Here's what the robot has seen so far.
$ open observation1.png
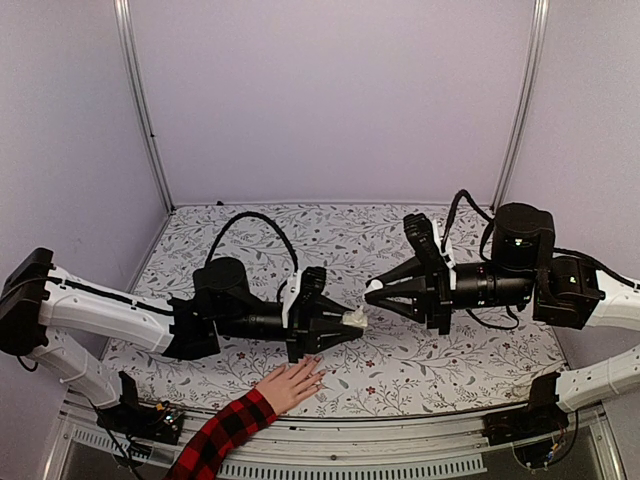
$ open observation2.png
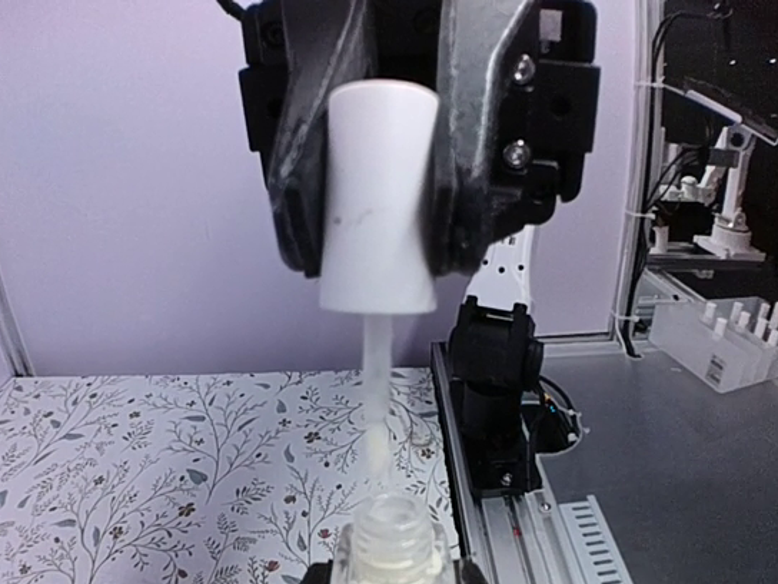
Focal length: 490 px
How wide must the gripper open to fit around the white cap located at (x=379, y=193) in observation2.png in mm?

12 mm.

